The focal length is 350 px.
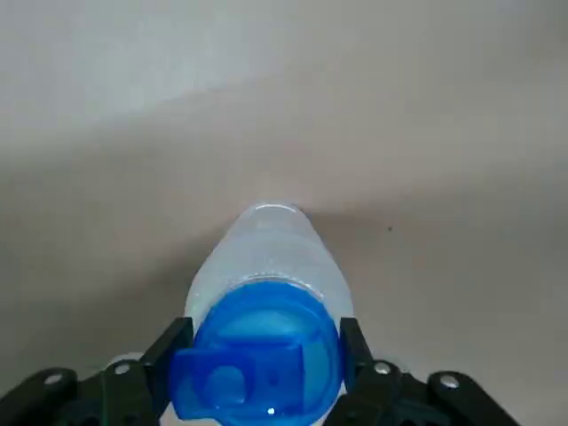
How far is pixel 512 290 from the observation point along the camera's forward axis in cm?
38.3

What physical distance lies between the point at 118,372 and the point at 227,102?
0.293 metres

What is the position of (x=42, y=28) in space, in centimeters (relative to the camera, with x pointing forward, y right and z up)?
(33.2, -23.7, 18.4)

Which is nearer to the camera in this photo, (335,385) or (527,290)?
(335,385)

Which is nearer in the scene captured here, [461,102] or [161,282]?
[461,102]

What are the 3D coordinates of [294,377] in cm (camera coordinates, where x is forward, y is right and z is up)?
(12.6, 0.3, -5.9)

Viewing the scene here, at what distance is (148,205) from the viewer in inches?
14.66

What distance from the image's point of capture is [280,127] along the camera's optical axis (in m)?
0.349

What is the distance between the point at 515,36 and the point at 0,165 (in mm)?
536

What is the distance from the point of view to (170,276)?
0.391 metres

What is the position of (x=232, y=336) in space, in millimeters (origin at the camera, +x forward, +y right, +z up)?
(130, -20, -45)

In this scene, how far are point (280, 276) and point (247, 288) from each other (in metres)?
0.017

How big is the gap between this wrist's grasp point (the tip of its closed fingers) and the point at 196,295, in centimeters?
3.7

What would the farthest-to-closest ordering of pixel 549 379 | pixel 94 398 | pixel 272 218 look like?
pixel 549 379
pixel 272 218
pixel 94 398

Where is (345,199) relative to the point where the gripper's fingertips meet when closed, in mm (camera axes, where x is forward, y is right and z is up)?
(209, 72, 70)

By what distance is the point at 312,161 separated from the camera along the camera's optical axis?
356mm

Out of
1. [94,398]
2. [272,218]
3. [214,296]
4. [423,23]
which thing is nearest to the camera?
[94,398]

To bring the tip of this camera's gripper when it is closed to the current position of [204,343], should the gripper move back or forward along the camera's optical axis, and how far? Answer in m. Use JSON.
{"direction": "back", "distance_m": 0.025}

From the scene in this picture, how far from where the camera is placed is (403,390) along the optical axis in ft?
0.327

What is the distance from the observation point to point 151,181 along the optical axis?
1.201 ft

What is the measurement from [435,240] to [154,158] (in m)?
0.312

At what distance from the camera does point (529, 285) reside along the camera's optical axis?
381 millimetres

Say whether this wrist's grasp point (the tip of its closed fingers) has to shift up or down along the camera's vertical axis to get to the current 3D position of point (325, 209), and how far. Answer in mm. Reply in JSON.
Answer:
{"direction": "up", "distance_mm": 59}

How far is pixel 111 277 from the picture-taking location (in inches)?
15.50

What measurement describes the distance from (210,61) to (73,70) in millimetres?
139

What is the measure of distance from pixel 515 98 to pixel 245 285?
0.343 meters
